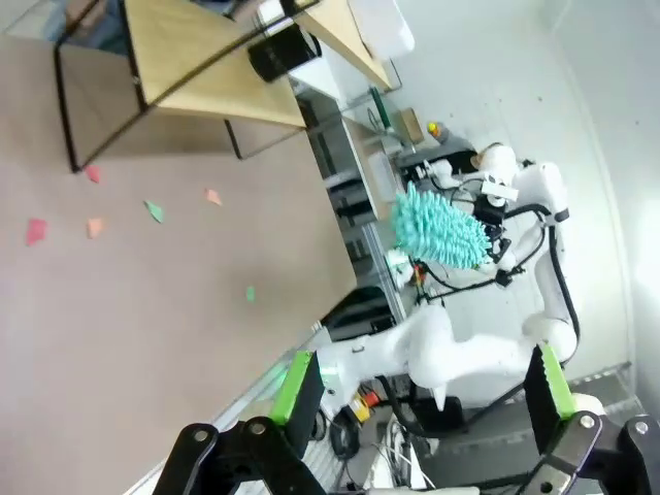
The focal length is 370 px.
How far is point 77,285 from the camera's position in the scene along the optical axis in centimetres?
36.4

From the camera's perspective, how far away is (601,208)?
2.713m

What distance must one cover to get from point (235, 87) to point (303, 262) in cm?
47.1

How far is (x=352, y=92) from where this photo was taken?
1.893 meters

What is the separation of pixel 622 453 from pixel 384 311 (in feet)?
7.210

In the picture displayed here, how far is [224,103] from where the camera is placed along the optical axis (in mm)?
454

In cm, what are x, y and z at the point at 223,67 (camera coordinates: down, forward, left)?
(-26.3, 47.0, 15.1)

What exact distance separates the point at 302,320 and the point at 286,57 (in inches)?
20.73

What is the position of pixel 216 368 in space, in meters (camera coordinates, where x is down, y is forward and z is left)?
(0.176, 0.532, 0.173)

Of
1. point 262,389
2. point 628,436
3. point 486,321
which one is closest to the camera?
point 628,436

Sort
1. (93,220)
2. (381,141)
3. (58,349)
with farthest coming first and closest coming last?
(381,141), (93,220), (58,349)

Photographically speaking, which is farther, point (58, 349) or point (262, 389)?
point (262, 389)

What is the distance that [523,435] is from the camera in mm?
3025

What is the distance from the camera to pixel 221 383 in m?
0.532

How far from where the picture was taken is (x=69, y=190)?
37.9 cm

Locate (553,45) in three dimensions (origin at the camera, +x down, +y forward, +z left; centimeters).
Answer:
(-183.2, 251.4, -197.5)

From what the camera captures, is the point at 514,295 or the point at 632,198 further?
the point at 514,295

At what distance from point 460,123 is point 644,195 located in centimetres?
176.8

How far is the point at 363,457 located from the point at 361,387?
8.98 inches

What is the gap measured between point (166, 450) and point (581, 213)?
3488 millimetres

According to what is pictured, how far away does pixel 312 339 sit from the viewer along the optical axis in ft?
3.429

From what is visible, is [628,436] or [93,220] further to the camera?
[93,220]

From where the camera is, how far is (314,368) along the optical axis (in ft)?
0.426
